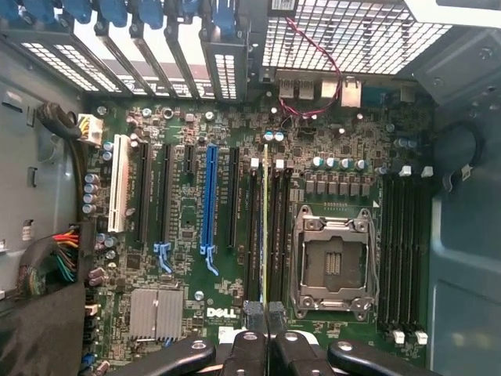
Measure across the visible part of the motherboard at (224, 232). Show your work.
True size ≈ 30.3 cm
Edge pixels: (98, 232), (426, 232)
Size in the image = 426 - 98 = 328 px
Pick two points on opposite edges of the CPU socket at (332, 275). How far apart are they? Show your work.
True size ≈ 8.3 cm
Edge pixels: (331, 310), (334, 217)
Size in the image = sqrt((334 - 331)^2 + (310 - 217)^2) = 93 px
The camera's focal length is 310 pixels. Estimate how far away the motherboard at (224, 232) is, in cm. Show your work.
Distance from the camera = focal length * true size / size in the image = 310 * 30.3 / 328 = 28.6 cm
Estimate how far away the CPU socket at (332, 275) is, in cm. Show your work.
Distance from the camera = focal length * true size / size in the image = 310 * 8.3 / 93 = 27.7 cm
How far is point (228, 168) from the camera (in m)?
0.284
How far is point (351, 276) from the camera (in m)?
0.281
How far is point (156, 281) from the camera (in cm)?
27.9
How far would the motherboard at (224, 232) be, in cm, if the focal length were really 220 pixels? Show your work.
Distance from the camera = focal length * true size / size in the image = 220 * 30.3 / 328 = 20.3 cm
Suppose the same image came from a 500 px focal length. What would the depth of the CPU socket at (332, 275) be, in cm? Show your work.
Distance from the camera = focal length * true size / size in the image = 500 * 8.3 / 93 = 44.6 cm
